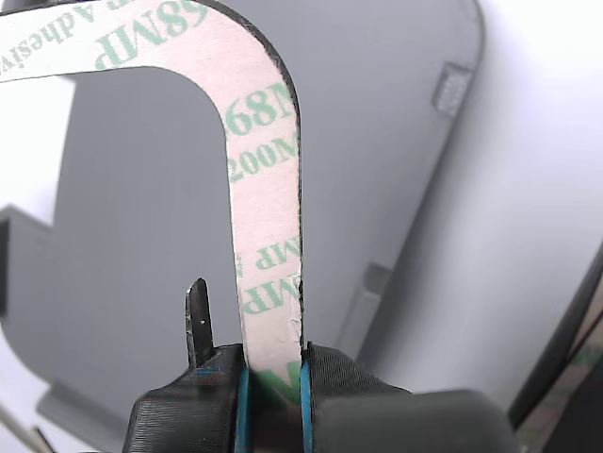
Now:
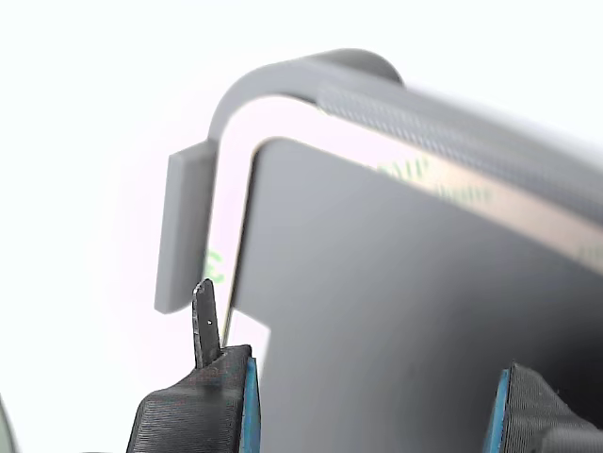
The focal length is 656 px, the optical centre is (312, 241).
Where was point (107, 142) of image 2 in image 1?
out of view
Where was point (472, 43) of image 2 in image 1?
out of view
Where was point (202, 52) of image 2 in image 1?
out of view
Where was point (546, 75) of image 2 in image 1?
out of view
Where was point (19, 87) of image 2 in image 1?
out of view
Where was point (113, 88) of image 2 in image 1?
out of view
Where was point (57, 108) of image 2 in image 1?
out of view
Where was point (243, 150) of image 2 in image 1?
out of view
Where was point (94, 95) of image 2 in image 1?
out of view
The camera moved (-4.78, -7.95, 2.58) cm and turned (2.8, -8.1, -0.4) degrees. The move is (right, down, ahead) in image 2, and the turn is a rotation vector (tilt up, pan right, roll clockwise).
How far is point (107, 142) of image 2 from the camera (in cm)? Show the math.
Same point in image 1: out of view, so can't triangulate
Depth by eye: about 28.8 cm
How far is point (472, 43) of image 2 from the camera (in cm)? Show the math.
Same point in image 1: out of view, so can't triangulate
Depth by eye: about 20.8 cm
